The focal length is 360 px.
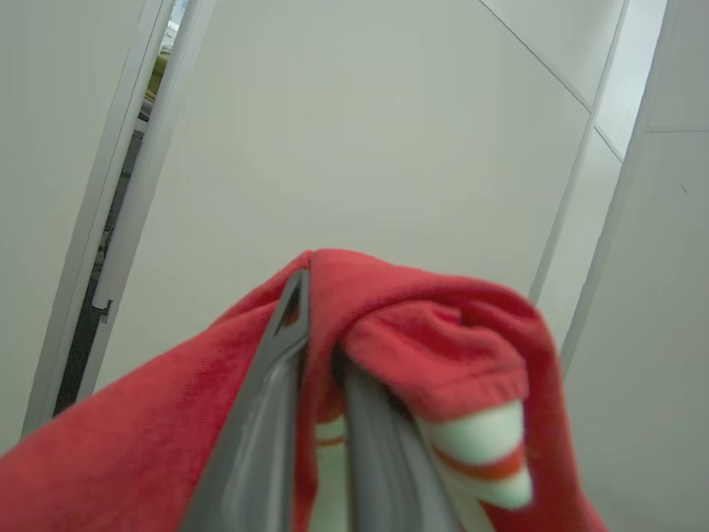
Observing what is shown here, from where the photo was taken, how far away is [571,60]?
0.954 meters

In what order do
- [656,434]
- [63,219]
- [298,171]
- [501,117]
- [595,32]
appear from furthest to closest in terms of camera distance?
[595,32]
[501,117]
[656,434]
[298,171]
[63,219]

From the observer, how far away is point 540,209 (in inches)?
44.60

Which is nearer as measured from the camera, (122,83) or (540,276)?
(122,83)

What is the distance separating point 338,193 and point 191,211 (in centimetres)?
26.6

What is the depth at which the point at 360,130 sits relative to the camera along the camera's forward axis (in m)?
0.657

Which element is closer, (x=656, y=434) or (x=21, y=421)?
(x=21, y=421)

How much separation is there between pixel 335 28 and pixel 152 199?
395 millimetres

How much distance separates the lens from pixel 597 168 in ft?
3.628

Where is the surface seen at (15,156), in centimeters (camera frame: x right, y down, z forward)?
(-39.6, -12.9, 37.8)

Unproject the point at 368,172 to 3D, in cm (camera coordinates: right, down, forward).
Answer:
(2.6, -18.0, 69.7)

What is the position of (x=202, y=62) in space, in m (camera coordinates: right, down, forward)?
(-0.209, -0.281, 0.475)

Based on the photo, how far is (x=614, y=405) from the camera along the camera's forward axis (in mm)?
744

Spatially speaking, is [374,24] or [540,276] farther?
[540,276]

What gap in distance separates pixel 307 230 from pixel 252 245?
0.107 metres

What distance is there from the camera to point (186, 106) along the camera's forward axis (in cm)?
47.9

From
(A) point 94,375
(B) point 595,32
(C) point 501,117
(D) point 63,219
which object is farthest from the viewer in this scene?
(B) point 595,32

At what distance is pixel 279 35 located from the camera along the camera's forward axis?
0.525 m

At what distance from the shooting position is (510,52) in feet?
2.813

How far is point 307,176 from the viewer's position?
0.623 m

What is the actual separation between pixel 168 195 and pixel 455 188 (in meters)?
0.621

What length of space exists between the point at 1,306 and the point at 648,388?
1.071 m

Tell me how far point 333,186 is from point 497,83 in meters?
0.502
